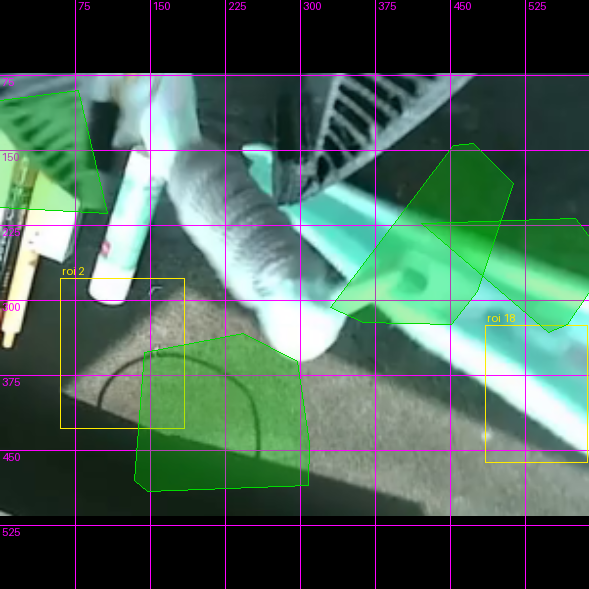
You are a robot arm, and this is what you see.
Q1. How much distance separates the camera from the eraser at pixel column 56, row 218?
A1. Approx. 0.351 m

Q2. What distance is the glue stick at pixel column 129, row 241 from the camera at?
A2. Approx. 0.358 m

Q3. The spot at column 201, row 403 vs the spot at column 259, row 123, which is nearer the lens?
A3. The spot at column 259, row 123

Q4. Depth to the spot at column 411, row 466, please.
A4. Approx. 0.435 m

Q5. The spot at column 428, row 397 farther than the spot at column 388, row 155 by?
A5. Approx. 0.067 m

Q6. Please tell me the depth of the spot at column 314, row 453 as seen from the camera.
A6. Approx. 0.431 m

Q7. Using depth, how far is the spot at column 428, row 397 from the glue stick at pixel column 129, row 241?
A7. Approx. 0.195 m

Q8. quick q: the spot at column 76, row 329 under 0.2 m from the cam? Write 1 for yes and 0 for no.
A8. 0

